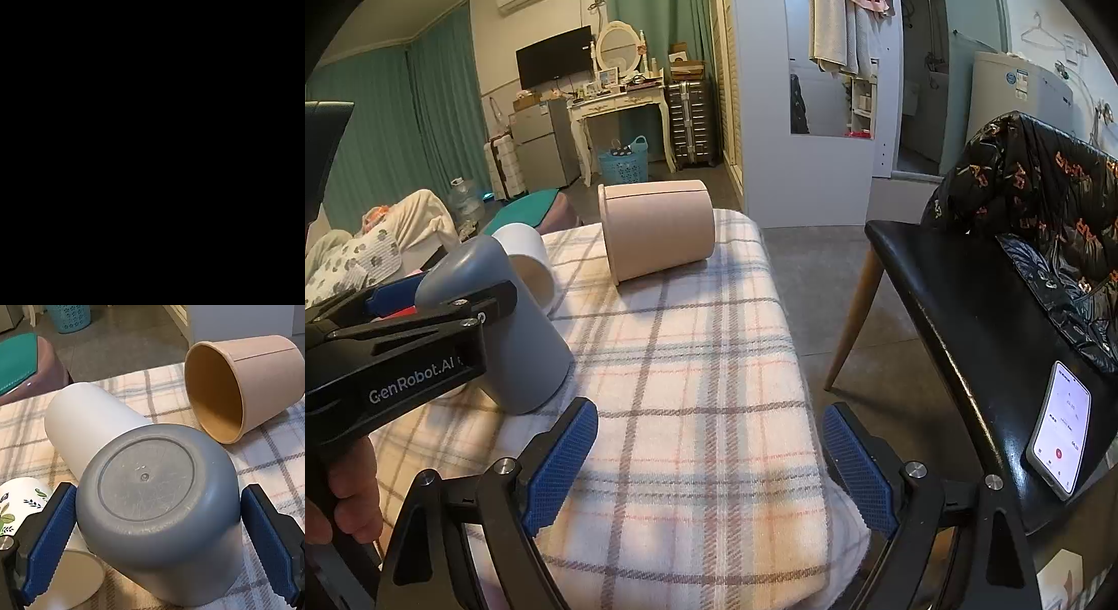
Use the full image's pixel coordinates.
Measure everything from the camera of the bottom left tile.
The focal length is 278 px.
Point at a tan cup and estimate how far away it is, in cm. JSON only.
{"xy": [241, 391], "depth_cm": 18.9}
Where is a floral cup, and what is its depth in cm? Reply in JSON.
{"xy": [17, 507], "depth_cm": 15.0}
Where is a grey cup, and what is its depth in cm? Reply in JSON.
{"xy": [161, 513], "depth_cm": 9.0}
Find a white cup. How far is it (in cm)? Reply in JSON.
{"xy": [89, 423], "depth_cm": 18.8}
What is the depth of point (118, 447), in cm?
11.6
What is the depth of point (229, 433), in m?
0.247
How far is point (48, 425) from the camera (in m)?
0.222
